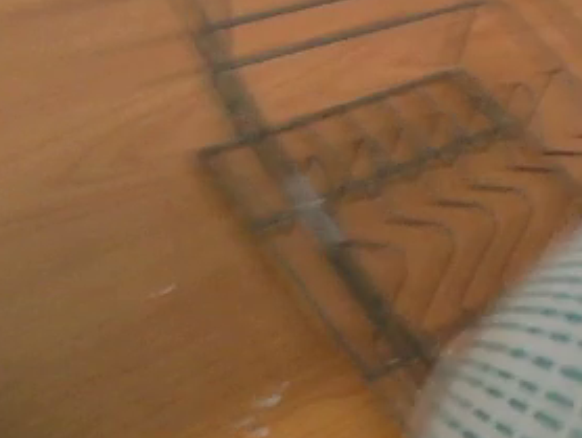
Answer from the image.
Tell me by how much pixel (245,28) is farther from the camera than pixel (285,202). 0.09 metres
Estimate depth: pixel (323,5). 0.60 metres
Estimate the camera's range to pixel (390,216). 0.49 metres
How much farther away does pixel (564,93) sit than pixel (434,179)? 0.08 metres
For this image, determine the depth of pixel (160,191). 0.47 metres
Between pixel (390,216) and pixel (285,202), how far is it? 0.06 metres
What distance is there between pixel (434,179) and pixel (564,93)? 0.15 metres
